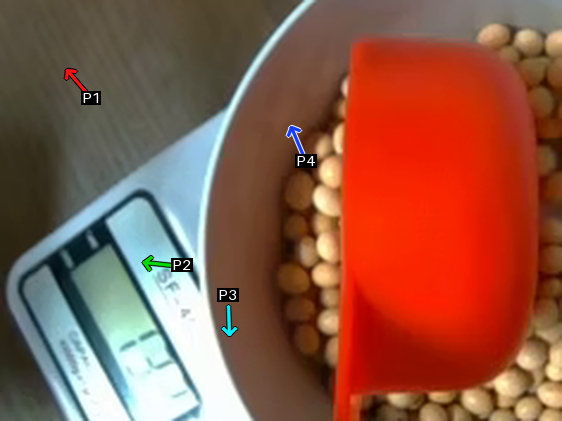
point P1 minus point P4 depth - 0.087 metres
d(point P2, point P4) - 0.075 metres
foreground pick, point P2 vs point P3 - Point P3
